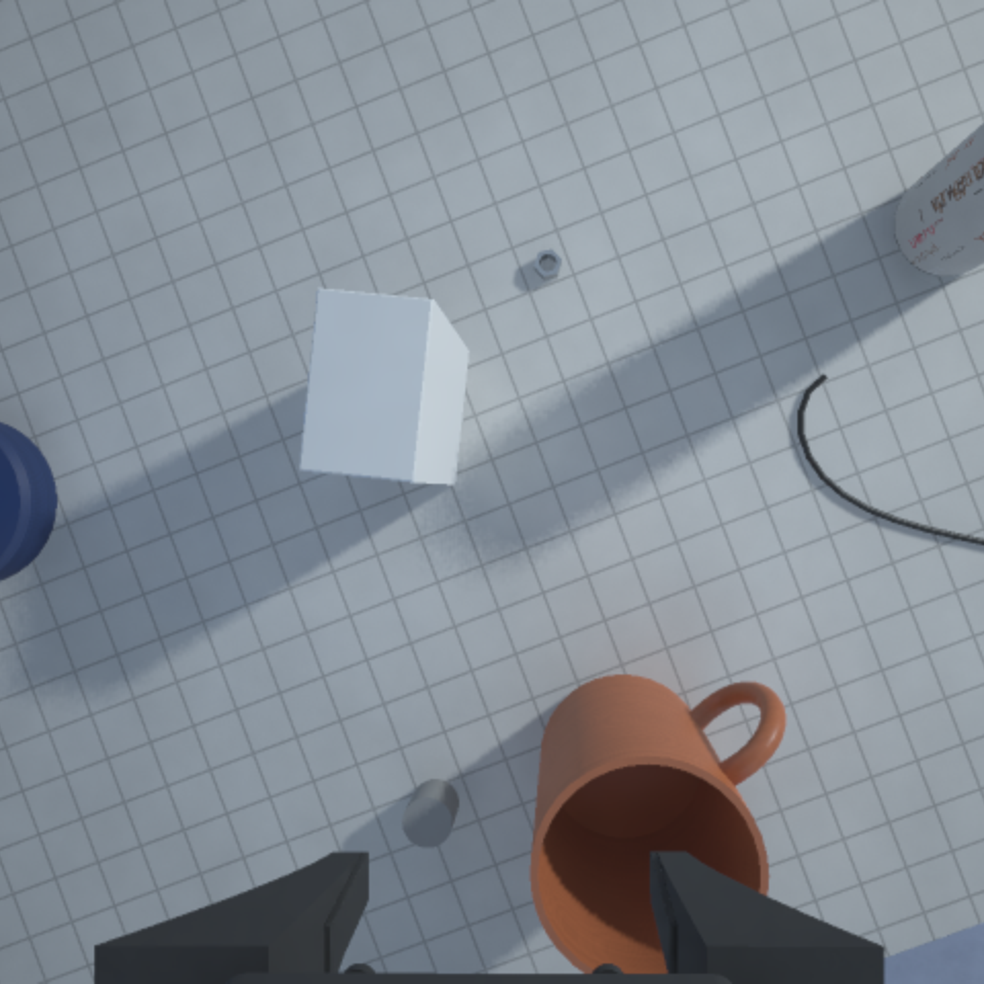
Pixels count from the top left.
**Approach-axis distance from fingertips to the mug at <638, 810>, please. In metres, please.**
about 0.20 metres

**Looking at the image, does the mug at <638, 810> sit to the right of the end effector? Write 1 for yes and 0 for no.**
1

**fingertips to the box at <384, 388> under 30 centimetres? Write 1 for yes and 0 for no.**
1

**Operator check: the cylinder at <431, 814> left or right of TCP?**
left

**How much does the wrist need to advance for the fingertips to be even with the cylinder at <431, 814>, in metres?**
about 0.18 metres

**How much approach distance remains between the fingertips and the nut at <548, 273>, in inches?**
about 8 inches

